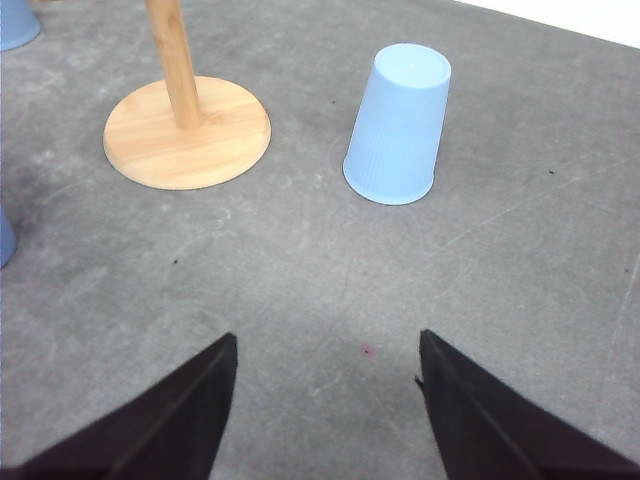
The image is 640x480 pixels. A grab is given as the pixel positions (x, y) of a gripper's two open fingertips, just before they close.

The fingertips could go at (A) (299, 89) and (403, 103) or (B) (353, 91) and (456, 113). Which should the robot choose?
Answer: B

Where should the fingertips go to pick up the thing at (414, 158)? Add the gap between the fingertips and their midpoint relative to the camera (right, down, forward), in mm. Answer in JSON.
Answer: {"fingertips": [[350, 96], [456, 117]], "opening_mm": 82, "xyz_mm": [57, -102, 350]}

